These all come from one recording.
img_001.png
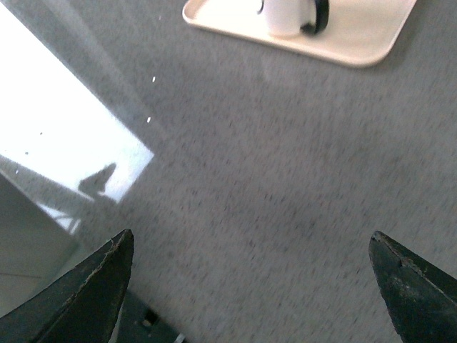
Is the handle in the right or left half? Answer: Right
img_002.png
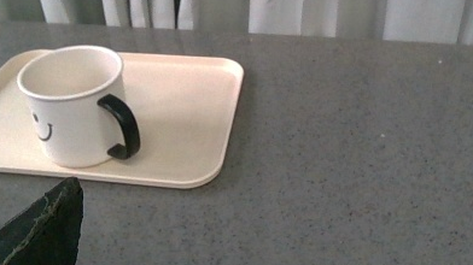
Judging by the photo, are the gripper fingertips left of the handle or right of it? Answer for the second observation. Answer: Right
